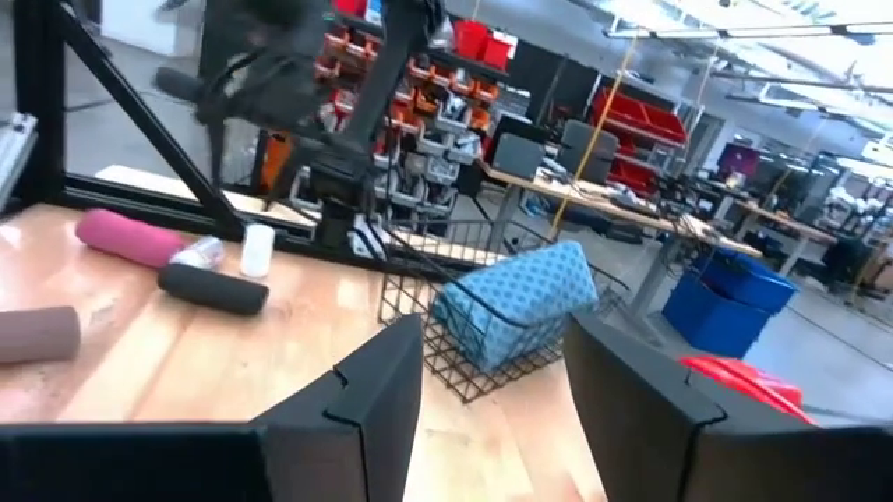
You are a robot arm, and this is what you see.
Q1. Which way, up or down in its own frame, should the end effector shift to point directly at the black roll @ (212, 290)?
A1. down

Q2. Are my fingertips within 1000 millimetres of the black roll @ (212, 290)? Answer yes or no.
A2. yes

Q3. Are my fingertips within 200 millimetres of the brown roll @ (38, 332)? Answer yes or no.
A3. no

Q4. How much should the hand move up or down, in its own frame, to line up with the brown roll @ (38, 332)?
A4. down by 125 millimetres

